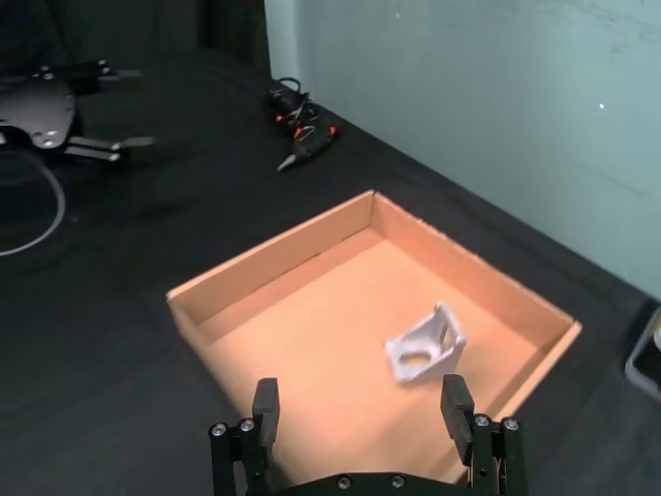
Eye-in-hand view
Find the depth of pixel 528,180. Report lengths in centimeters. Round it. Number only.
68
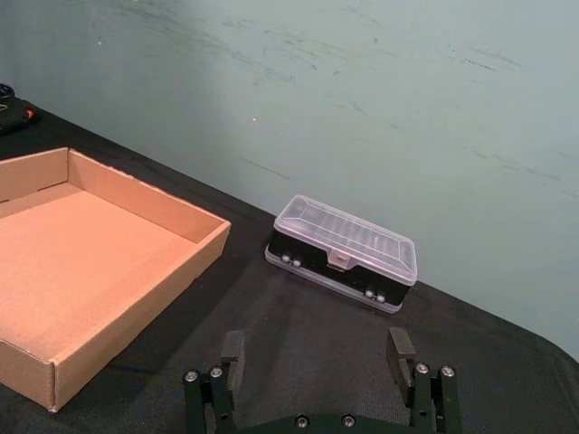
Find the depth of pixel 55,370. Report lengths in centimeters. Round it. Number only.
18
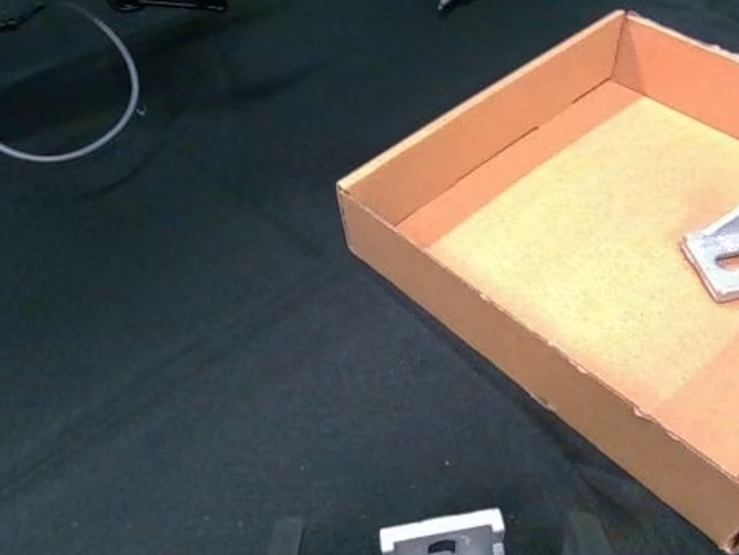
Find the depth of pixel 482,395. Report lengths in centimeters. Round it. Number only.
25
